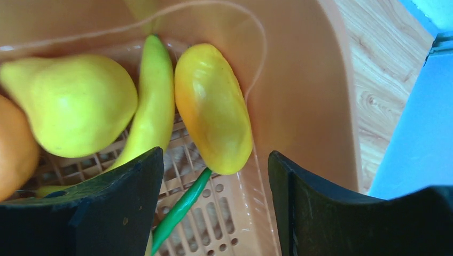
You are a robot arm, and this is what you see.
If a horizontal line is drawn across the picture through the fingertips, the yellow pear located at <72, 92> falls above it.
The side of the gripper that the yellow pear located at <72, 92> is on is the left.
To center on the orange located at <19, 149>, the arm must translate left.
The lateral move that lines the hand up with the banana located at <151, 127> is 51 mm to the left.
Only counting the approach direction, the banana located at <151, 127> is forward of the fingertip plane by 32 mm.
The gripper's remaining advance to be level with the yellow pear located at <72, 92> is 21 mm.
